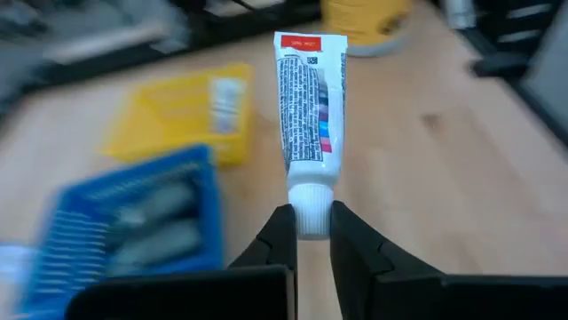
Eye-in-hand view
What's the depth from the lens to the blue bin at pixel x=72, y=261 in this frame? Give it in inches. 9.7 inches
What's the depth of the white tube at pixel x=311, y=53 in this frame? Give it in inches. 5.2 inches
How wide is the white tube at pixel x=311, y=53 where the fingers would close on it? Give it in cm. 2.4 centimetres
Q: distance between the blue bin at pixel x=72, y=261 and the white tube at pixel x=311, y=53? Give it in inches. 10.5 inches
